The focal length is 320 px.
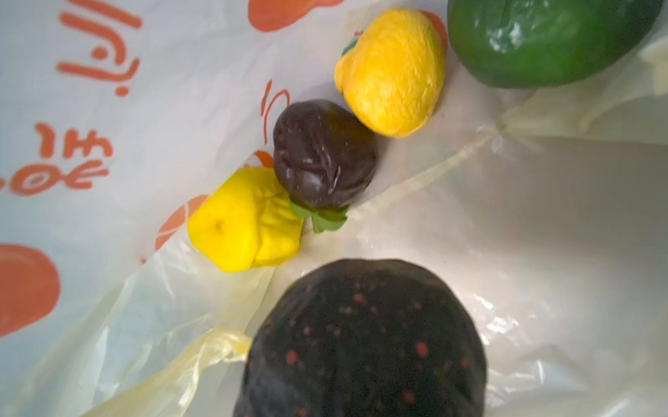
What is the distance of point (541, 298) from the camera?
16.3 centimetres

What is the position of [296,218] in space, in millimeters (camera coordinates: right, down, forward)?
(-24, 7, 209)

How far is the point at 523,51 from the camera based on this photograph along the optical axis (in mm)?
129

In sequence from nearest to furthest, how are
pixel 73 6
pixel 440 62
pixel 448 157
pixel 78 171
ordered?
pixel 73 6
pixel 78 171
pixel 440 62
pixel 448 157

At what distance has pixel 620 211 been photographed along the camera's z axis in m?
0.150

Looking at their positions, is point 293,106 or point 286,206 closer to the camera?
point 293,106

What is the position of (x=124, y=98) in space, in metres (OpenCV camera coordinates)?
(-0.069, -0.033, 0.111)

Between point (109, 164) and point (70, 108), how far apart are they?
0.074 ft

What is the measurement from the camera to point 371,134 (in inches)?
7.38

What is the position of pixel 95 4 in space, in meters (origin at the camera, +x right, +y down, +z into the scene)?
(-0.062, -0.049, 0.092)

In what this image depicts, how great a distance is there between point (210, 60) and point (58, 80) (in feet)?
0.154

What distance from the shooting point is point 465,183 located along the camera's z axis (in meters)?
0.184

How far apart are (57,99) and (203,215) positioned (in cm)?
10.3

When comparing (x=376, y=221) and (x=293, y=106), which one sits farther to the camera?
(x=376, y=221)

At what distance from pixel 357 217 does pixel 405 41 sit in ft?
0.327

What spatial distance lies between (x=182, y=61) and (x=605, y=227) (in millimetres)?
196

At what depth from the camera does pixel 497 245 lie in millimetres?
174

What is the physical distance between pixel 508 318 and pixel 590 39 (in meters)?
0.125

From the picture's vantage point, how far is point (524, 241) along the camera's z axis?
168mm

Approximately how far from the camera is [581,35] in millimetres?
120

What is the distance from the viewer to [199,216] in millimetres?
196

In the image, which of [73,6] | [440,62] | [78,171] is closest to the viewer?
[73,6]

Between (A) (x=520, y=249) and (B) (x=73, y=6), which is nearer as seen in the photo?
(B) (x=73, y=6)
